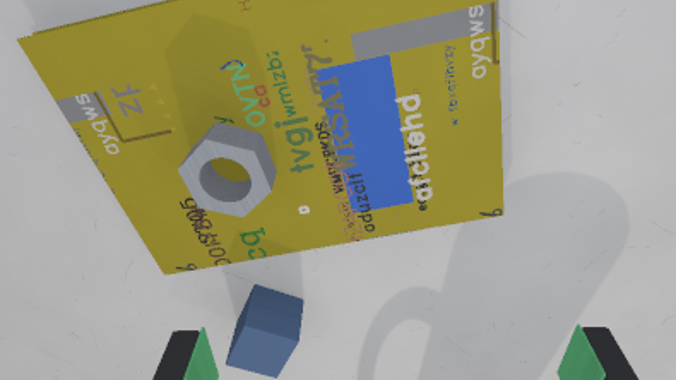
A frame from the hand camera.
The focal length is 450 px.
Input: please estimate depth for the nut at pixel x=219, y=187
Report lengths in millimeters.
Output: 194mm
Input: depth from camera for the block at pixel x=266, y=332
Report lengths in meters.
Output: 0.223m
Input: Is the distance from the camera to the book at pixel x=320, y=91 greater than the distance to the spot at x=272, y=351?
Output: No
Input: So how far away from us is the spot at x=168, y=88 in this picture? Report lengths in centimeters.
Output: 18.1cm
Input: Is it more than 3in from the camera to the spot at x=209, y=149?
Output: Yes
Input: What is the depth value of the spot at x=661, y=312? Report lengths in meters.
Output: 0.254m
